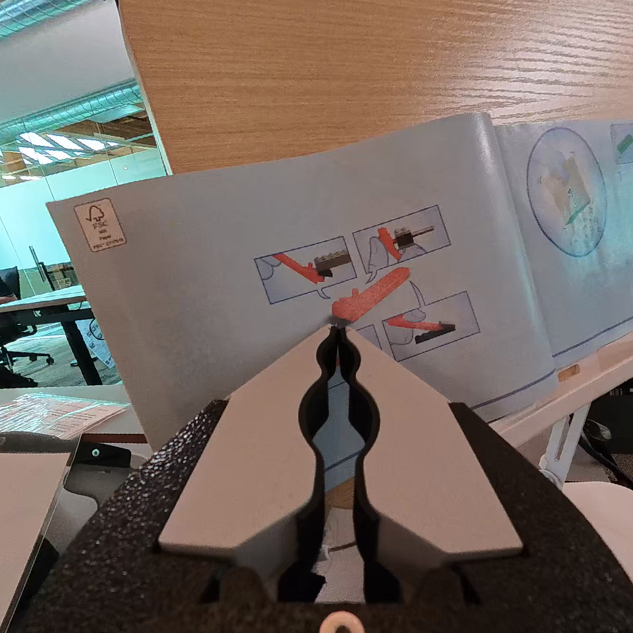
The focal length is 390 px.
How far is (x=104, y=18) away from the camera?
12.660ft

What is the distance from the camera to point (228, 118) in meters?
0.147

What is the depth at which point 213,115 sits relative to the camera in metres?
0.145

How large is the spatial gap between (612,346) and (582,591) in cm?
21.1

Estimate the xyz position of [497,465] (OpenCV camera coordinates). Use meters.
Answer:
(0.037, 0.031, 0.073)

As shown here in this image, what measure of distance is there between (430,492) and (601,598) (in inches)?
1.13

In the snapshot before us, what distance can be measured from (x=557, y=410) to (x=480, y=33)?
0.187 meters

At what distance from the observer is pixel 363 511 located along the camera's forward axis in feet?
0.220

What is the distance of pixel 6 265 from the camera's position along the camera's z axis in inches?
190.44

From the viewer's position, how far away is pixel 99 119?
477.1cm

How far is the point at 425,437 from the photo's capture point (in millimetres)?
81

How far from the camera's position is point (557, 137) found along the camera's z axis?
0.714ft

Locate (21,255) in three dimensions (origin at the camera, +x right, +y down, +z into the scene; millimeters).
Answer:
(-3324, -622, 4777)

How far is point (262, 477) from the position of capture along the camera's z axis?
73 mm

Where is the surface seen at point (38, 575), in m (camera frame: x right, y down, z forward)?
(-0.188, 0.178, 0.253)
